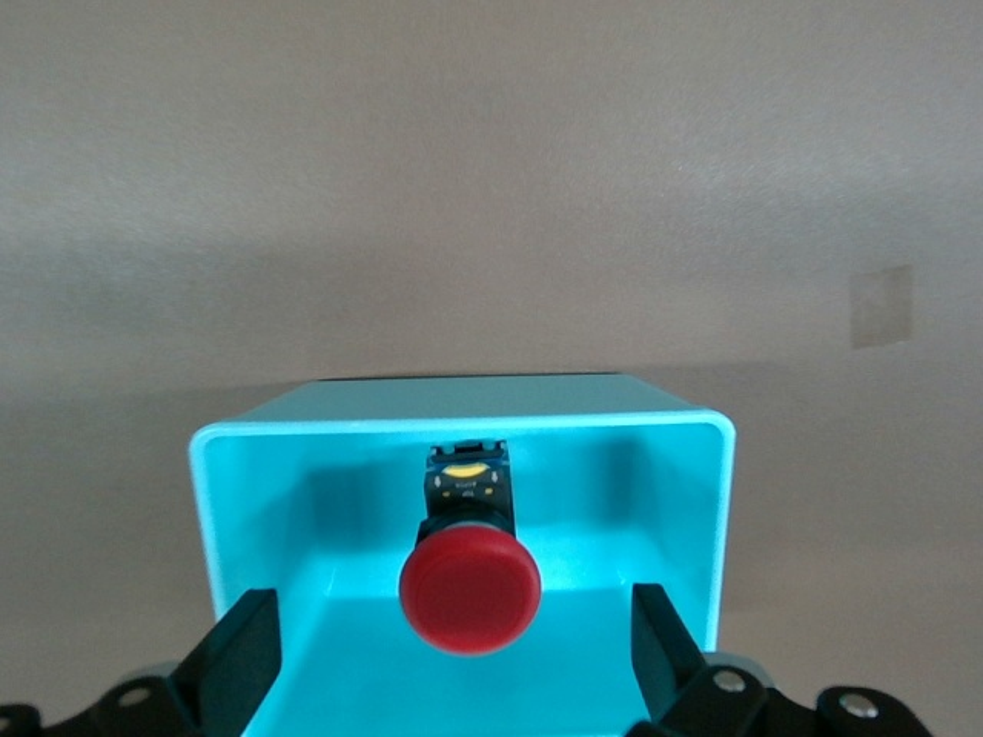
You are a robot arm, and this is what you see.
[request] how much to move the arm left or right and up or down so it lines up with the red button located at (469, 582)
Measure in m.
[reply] 0.003 right / 0.009 up
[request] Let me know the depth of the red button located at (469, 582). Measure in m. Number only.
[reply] 0.155
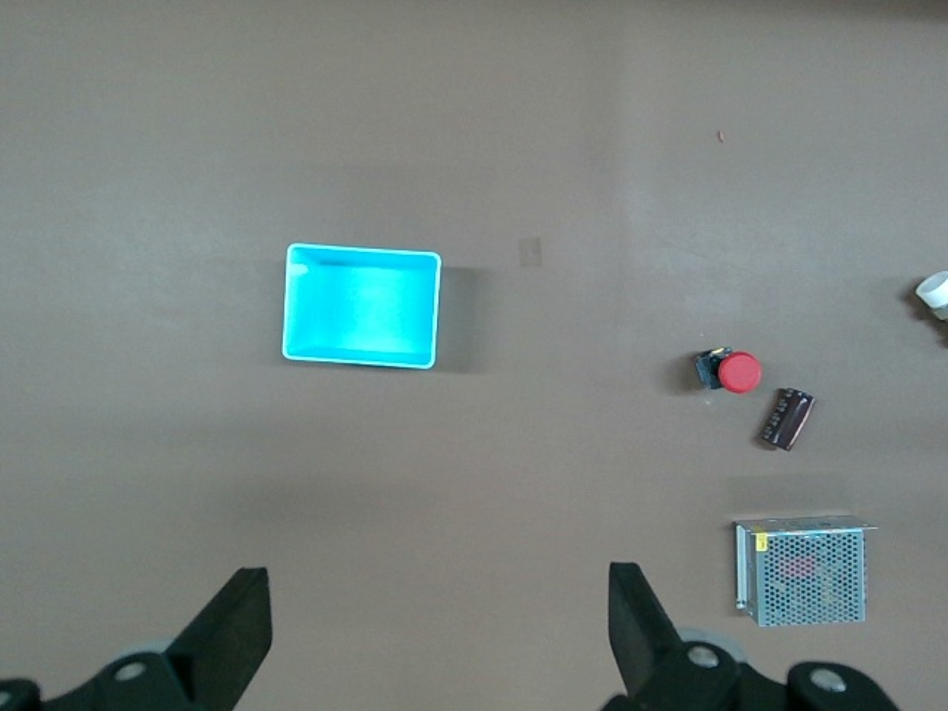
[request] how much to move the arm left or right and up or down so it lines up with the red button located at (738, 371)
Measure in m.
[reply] 0.250 right / 0.022 up
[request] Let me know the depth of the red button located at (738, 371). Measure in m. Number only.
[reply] 0.530
